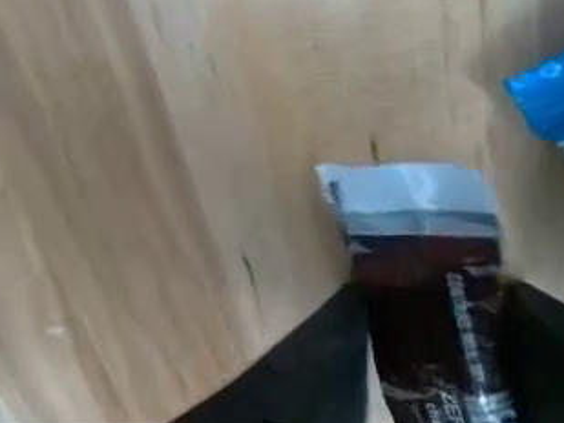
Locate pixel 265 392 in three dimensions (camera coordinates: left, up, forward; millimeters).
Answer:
(2, -20, 67)

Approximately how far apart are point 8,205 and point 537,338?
91 millimetres

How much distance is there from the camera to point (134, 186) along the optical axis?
0.104 m

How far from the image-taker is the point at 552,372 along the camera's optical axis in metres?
0.078

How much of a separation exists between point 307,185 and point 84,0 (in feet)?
0.136

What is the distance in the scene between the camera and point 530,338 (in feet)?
0.282

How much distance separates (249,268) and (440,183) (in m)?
0.039

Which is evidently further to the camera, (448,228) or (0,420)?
(0,420)

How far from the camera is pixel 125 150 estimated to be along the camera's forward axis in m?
0.101

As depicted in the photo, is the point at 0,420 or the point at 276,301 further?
the point at 0,420

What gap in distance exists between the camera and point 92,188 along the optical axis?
106mm

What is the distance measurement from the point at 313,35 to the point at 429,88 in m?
0.018

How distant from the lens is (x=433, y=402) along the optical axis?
0.096 metres

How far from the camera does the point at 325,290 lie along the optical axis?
0.107 meters

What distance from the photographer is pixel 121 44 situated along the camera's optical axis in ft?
0.301

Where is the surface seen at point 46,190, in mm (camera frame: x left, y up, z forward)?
(39, 4, 108)

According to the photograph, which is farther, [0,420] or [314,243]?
[0,420]

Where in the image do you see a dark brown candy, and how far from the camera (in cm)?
(426, 288), 9.0 cm
